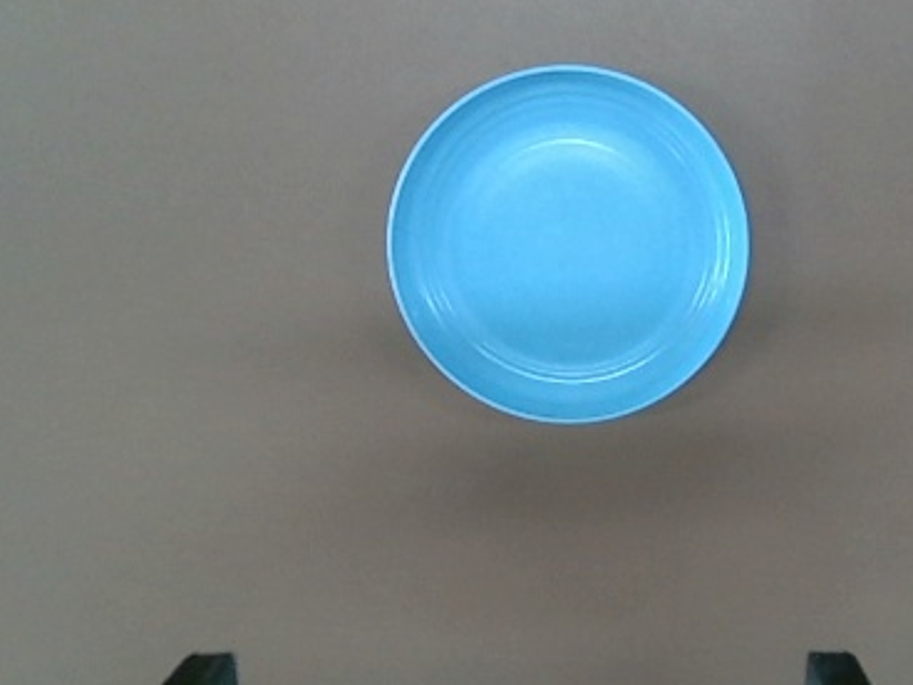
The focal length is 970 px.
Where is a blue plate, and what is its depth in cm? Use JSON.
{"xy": [569, 224], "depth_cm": 54.2}
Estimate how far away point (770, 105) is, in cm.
53.0
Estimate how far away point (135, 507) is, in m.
0.594
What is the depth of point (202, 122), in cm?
54.2
